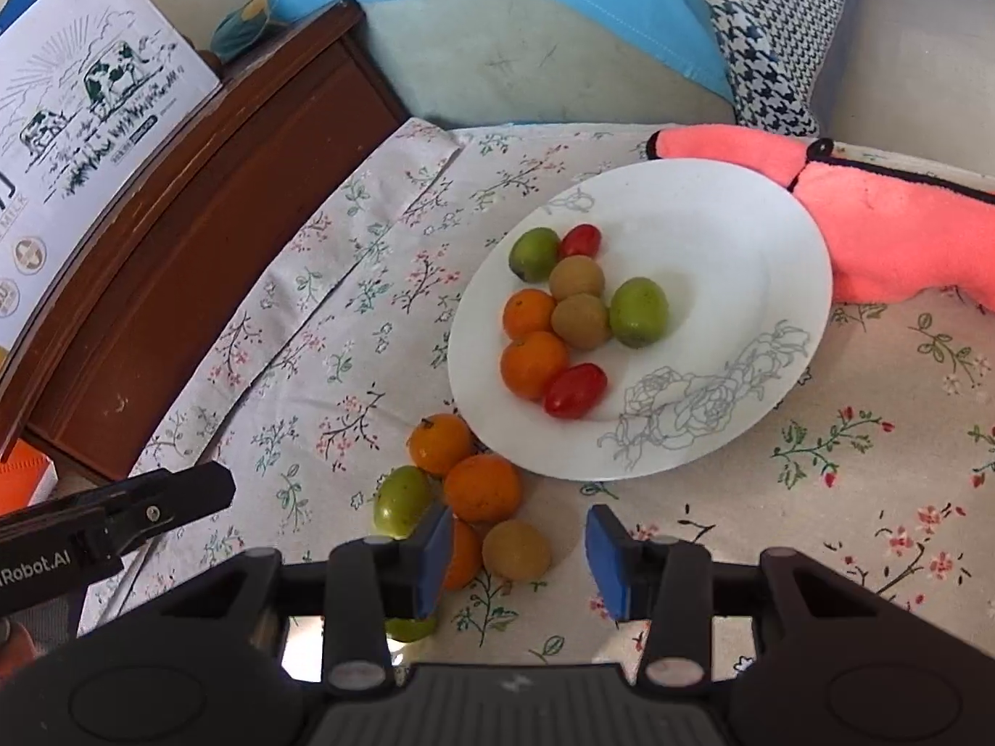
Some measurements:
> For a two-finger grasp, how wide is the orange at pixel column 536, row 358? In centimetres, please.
3.4
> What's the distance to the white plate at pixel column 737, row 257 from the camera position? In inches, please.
10.0
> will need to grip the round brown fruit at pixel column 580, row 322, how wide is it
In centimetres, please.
2.6
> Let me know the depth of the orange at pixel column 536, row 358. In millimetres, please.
251
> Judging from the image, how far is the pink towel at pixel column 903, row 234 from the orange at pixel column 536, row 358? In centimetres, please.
18.5
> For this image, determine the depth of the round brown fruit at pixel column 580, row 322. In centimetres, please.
25.2
